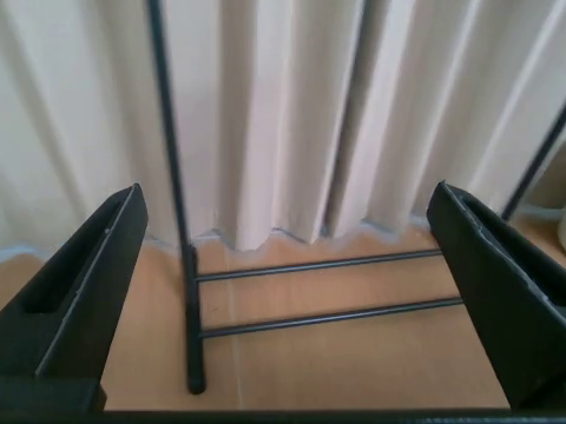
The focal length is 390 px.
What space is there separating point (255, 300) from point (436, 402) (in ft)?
1.518

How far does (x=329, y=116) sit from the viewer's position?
0.872m

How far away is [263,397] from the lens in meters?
0.813

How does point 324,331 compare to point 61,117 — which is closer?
point 61,117

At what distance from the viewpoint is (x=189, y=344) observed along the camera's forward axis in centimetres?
86.1

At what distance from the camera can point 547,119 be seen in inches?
41.08

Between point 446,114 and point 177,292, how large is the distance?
0.838 meters

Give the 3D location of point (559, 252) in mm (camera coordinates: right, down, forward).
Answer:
(818, 121, 1187)

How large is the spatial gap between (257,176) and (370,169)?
1.017 feet

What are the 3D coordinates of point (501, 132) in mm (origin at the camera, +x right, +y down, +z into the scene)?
(550, -201, 1005)

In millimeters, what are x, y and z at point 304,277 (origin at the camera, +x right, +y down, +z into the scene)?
(58, 178, 1065)

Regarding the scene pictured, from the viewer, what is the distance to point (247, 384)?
2.729ft

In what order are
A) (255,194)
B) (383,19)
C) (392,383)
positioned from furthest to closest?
(255,194) > (392,383) > (383,19)

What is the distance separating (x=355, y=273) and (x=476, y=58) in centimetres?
60.8

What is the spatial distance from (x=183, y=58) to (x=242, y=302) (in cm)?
59.2

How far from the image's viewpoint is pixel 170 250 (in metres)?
1.106

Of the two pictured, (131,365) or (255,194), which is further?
(255,194)

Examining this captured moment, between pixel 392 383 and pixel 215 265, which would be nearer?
pixel 392 383

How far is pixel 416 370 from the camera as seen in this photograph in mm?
887

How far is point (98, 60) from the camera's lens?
0.760 meters

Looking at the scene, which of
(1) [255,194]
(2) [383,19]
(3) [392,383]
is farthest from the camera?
(1) [255,194]

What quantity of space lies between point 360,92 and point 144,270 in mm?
721

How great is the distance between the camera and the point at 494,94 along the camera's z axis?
3.099 feet
